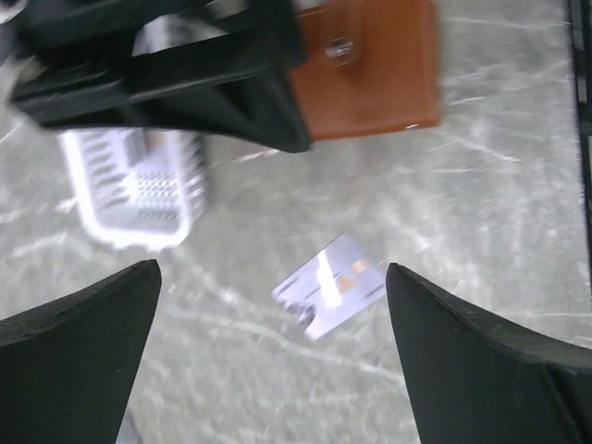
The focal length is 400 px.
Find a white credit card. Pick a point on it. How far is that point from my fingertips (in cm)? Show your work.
Where the fingertips would meet: pixel (271, 271), depth ~ 14.9 cm
White credit card: pixel (333, 287), depth ~ 30.8 cm
Forward = object depth - fingertip depth = 30.8 - 14.9 = 15.9 cm
Right of the fingertips ~ 4.1 cm
Down from the fingertips ~ 3.1 cm
Straight-line distance = sqrt(forward**2 + right**2 + down**2) = sqrt(15.9**2 + 4.1**2 + 3.1**2) = 16.7 cm
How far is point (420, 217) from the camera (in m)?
0.268
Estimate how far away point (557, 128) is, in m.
0.224
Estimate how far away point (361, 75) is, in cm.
24.4
